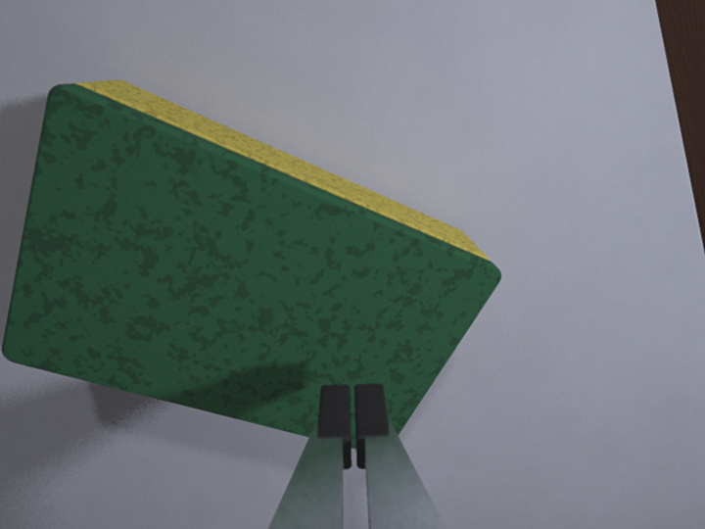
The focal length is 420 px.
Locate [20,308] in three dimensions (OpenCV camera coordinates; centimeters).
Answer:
(-8.1, 1.1, 10.3)

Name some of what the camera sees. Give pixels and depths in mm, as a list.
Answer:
- sponge (226,268): 105 mm

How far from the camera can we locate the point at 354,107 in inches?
4.80

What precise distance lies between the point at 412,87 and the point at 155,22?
7.0 cm

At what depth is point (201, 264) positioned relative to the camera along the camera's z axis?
0.340ft

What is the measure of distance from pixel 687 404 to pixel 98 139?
0.246 m

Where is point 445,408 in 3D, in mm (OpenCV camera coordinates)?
(39, 60, 176)

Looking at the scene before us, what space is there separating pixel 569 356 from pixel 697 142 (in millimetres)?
895

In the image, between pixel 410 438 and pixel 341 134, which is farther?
pixel 410 438

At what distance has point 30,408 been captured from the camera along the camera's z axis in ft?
0.505

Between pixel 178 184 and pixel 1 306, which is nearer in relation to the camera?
pixel 178 184

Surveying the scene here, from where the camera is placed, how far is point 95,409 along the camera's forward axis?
0.516ft

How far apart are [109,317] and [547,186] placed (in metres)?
0.135

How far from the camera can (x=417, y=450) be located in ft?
0.607

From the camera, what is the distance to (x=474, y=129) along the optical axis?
12.8 centimetres

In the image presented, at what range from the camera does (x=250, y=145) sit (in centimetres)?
11.1

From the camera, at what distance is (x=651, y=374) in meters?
0.181
